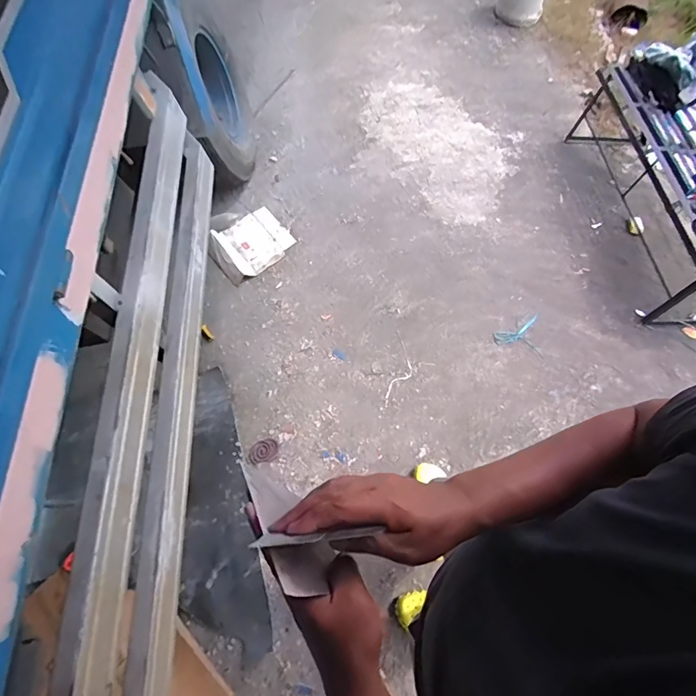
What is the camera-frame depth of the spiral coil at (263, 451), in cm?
160.6
